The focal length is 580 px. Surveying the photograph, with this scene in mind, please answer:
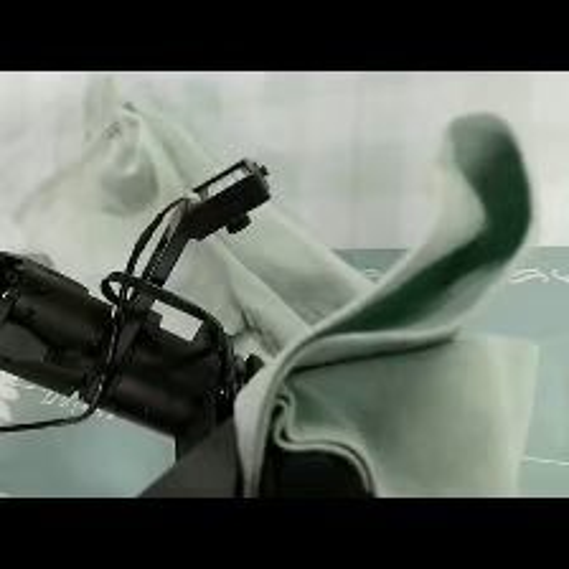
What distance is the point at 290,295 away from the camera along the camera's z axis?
0.45 metres

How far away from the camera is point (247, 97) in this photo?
1.609 feet

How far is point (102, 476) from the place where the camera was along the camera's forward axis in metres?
0.54

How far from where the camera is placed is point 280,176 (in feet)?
1.54

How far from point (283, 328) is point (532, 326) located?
0.17m

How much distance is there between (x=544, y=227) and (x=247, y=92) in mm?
259

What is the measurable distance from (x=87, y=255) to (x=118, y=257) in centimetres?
3.6

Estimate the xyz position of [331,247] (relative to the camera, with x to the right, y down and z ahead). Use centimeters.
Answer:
(6.5, -5.2, 44.5)

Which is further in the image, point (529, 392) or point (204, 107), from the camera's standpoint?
point (204, 107)

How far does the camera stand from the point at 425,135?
1.367 ft

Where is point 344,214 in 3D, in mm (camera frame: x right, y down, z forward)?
(74, -77, 443)

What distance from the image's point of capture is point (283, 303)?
1.479 ft

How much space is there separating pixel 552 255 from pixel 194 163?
0.953ft

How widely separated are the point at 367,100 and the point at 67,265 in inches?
12.33

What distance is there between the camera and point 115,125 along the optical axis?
0.54m

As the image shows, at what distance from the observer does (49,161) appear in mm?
596

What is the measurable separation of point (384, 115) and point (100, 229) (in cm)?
27.7

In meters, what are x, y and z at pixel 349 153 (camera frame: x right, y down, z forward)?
(0.078, -0.124, 0.444)

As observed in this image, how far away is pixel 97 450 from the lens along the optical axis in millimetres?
541

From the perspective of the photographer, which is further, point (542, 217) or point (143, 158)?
point (143, 158)
